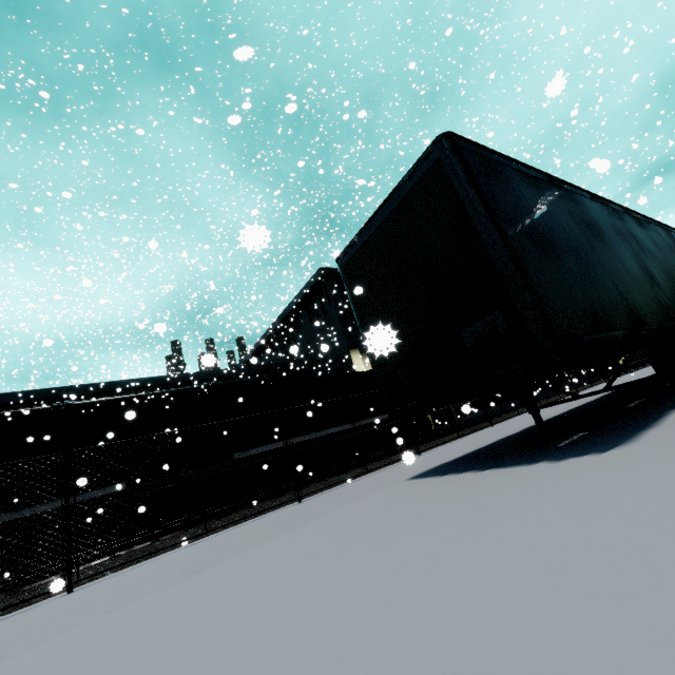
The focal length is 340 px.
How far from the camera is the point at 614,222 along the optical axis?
20.6ft

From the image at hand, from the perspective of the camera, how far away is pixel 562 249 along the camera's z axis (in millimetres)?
4242

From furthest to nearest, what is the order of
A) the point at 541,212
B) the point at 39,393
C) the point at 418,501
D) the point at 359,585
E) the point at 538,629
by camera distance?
the point at 39,393 → the point at 541,212 → the point at 418,501 → the point at 359,585 → the point at 538,629

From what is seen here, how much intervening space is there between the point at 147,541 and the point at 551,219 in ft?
30.4

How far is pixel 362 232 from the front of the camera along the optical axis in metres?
5.34

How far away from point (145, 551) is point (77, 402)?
23.0 metres

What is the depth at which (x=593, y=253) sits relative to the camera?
15.8 ft

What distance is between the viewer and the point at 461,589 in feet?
4.48

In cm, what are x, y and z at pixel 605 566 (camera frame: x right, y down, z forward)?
(97, 83, 122)

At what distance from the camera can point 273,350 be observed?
132 feet

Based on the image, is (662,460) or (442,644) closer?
(442,644)

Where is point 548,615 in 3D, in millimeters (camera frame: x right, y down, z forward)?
(653, 858, 1042)

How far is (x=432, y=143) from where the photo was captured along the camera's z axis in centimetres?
409

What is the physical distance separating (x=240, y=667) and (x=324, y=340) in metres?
30.1

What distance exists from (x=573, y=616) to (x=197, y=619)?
76.5 inches

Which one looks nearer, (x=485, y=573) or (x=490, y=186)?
(x=485, y=573)

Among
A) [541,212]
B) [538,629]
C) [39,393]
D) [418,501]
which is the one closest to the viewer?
[538,629]

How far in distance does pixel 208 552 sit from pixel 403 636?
490cm

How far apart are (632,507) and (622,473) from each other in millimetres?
760

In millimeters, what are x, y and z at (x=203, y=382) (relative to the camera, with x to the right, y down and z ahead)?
(-12071, 4024, 30297)

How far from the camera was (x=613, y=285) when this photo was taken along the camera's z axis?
4.66 meters

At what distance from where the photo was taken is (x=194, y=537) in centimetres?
639
